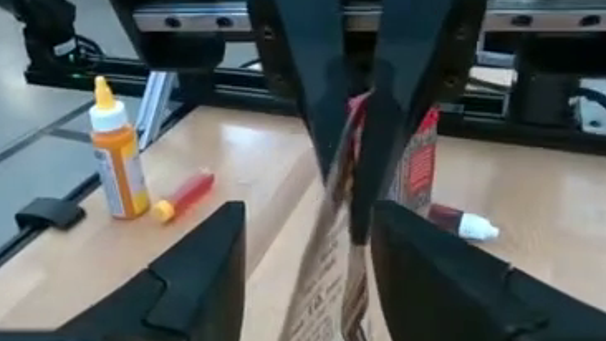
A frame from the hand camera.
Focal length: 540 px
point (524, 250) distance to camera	38.9 cm
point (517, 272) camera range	7.7 cm
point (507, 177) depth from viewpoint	46.8 cm
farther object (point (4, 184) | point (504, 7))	point (4, 184)
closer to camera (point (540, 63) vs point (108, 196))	point (540, 63)
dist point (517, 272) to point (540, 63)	14.6 cm
